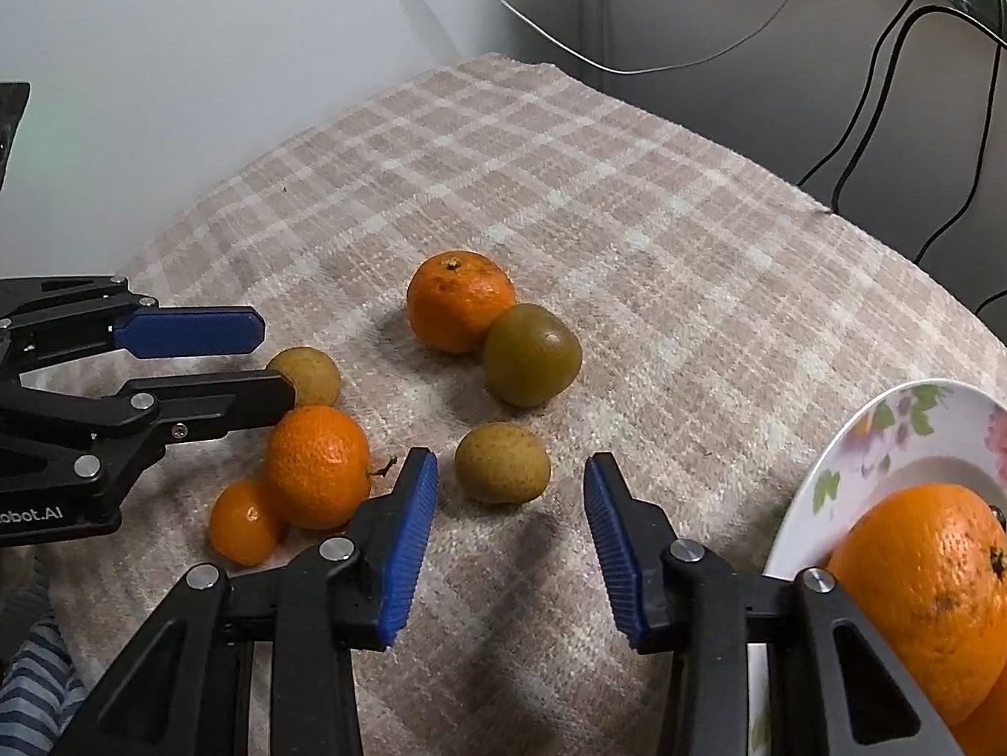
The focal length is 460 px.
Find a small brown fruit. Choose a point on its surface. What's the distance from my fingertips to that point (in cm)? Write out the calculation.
Where the fingertips would meet: pixel (509, 473), depth ≈ 12.9 cm
Small brown fruit: pixel (502, 474), depth ≈ 12.3 cm
Ahead = object depth - fingertip depth = 12.3 - 12.9 = -0.6 cm
Right of the fingertips ≈ -0.2 cm
Down from the fingertips ≈ -0.2 cm
Distance = sqrt(ahead^2 + right^2 + down^2) = sqrt((-0.6)^2 + (-0.2)^2 + (-0.2)^2) = 0.7 cm
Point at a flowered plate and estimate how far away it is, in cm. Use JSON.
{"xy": [895, 428], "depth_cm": 10.6}
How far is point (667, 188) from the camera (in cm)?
22.1
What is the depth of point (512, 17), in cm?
36.2
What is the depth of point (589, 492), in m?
0.109
